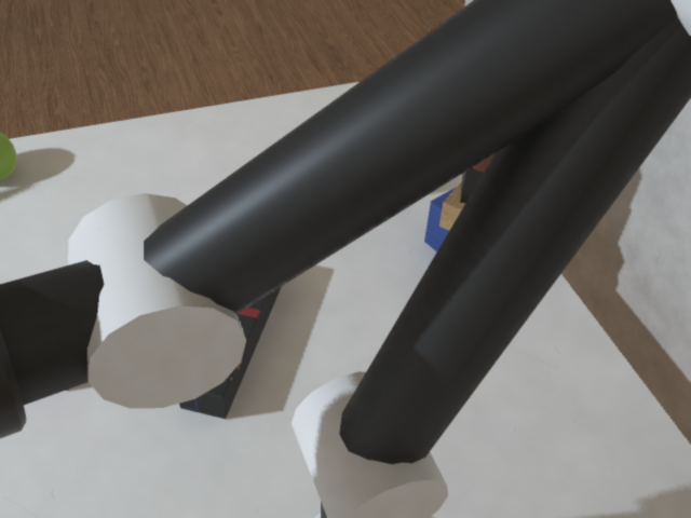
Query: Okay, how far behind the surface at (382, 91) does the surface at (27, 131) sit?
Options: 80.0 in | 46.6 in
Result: 80.0 in
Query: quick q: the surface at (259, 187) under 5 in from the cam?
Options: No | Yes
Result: No
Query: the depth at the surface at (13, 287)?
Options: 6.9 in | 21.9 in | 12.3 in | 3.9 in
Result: 12.3 in
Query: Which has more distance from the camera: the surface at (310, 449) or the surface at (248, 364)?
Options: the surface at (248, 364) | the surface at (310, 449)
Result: the surface at (248, 364)
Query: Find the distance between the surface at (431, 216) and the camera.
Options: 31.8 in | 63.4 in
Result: 31.8 in
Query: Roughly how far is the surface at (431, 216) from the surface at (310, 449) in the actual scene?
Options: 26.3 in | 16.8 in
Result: 16.8 in
